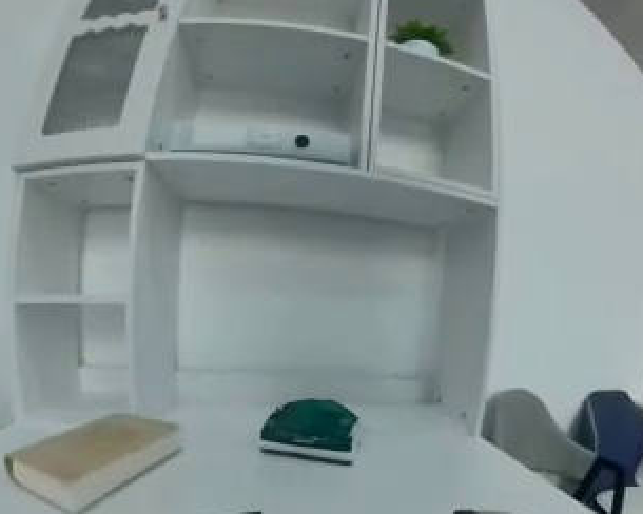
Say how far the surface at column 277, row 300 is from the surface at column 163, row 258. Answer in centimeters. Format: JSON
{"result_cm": 28.9}
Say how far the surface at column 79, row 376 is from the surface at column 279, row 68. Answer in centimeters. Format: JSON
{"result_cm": 91.6}
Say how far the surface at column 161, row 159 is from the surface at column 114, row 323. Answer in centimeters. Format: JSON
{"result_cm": 45.1}
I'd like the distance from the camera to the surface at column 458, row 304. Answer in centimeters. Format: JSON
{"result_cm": 75.4}
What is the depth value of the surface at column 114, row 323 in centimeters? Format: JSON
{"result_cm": 75.8}
